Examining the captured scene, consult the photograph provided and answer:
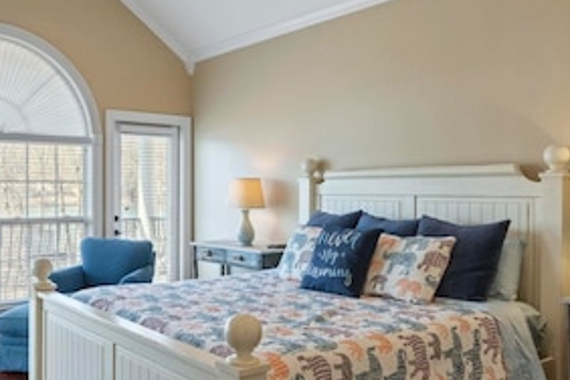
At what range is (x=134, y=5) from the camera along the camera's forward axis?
572cm

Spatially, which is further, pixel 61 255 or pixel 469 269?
pixel 61 255

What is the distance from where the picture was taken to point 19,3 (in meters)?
5.00

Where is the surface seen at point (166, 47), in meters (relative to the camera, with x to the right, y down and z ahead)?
(-1.19, -1.41, 6.01)

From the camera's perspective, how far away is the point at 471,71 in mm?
3886

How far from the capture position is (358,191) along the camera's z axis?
14.4 feet

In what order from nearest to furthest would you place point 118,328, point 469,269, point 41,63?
point 118,328, point 469,269, point 41,63

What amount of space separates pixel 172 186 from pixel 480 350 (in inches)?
151

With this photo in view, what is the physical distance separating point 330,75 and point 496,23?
1.36 meters

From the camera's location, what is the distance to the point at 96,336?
2821mm

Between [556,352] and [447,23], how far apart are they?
206 centimetres

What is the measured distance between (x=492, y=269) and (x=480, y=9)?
1.60 m

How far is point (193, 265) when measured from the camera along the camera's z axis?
6083 mm

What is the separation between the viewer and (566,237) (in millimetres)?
3378

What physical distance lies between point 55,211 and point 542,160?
12.8ft

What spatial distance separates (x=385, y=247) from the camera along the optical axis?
11.4 ft

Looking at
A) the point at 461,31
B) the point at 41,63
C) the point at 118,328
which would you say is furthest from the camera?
the point at 41,63

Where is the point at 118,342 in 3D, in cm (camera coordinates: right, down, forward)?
(-74, 67, 265)

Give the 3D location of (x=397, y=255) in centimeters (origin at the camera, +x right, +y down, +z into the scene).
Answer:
(59, 36, 339)

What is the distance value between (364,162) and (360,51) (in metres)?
0.81

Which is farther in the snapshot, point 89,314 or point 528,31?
point 528,31

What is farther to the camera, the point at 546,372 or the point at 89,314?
the point at 546,372

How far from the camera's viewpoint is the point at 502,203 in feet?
11.9
